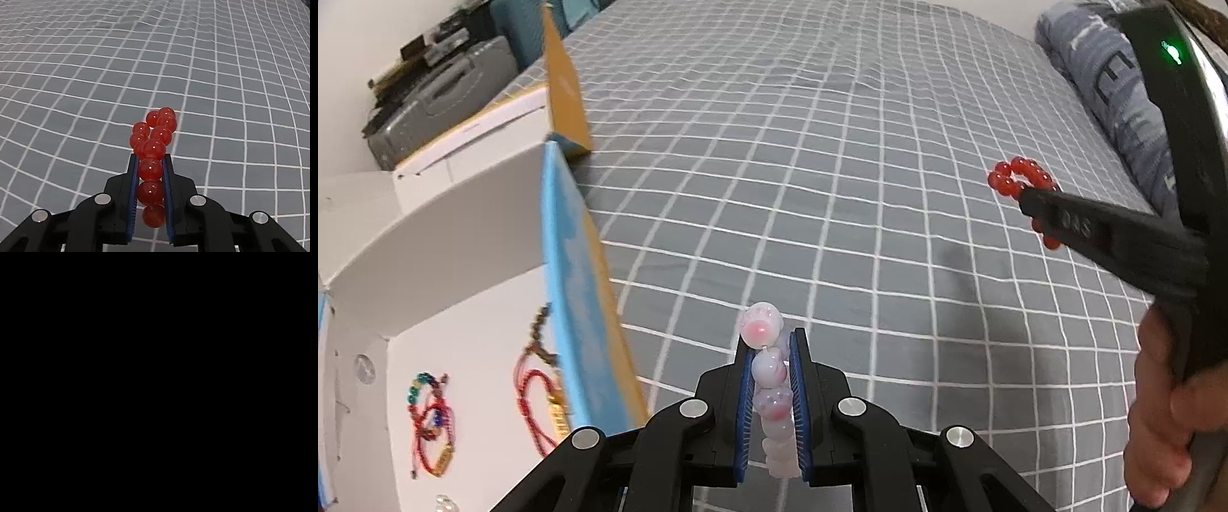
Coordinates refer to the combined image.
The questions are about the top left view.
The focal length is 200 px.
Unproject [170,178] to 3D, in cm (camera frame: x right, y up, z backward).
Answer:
(0.7, -2.4, -9.3)

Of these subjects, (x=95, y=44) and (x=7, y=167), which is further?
(x=95, y=44)

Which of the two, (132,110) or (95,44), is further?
(95,44)

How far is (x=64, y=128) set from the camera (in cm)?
27.5

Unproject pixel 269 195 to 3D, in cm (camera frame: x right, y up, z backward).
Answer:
(14.7, -9.2, -22.2)

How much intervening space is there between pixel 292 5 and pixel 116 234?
89.2 cm

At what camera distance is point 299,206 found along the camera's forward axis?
20.9 centimetres

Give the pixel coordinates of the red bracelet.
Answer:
(151, 147)

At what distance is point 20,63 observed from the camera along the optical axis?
1.193 feet

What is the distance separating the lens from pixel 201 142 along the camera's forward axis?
0.883 ft

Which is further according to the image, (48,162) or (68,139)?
(68,139)

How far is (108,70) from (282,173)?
333mm

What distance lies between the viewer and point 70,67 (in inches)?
13.95

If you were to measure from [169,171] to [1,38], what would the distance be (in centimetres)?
63.7

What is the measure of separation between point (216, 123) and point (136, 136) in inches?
7.69

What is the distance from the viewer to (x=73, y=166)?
24.2cm

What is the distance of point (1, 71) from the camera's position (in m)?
0.348

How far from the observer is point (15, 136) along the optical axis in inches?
10.23
